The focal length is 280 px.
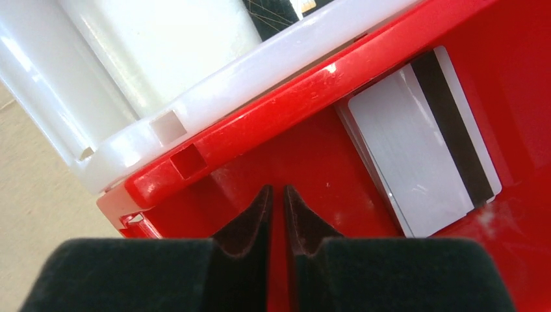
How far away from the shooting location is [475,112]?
153 millimetres

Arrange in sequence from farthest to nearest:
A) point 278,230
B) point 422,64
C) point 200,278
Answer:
point 278,230, point 422,64, point 200,278

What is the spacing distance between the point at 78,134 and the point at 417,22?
0.450ft

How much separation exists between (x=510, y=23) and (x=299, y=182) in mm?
139

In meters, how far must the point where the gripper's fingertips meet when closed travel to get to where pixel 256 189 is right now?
0.01

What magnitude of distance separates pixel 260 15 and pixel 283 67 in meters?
0.08

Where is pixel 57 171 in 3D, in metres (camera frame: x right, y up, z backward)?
(-0.114, -0.005, -0.143)

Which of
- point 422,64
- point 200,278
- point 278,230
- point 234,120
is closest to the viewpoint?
point 200,278

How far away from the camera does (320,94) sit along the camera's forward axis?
7.4cm

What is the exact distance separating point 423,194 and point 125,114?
157mm

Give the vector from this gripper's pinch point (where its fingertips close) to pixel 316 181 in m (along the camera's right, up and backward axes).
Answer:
(0.021, 0.004, -0.006)

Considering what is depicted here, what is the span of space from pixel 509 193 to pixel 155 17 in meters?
0.22

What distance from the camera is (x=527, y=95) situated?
156 mm

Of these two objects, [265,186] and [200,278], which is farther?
[265,186]

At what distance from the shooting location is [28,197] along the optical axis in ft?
0.47

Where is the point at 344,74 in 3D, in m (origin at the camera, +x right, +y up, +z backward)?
(0.017, 0.023, -0.074)

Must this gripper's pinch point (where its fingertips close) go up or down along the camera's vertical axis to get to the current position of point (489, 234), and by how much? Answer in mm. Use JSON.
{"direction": "down", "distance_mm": 28}

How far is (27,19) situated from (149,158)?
0.327ft

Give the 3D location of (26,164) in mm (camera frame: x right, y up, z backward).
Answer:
(-128, -2, -141)

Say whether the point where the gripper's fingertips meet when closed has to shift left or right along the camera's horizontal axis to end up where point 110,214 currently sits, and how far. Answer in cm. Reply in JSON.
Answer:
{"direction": "left", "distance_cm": 5.4}

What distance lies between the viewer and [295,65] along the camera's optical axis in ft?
0.25

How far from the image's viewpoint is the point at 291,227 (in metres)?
0.09

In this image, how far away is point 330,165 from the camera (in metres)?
0.15

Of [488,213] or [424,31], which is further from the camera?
[488,213]

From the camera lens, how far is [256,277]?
2.75 inches

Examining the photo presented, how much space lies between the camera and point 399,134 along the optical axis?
5.46 inches

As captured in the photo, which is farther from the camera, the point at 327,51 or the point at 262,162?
the point at 262,162
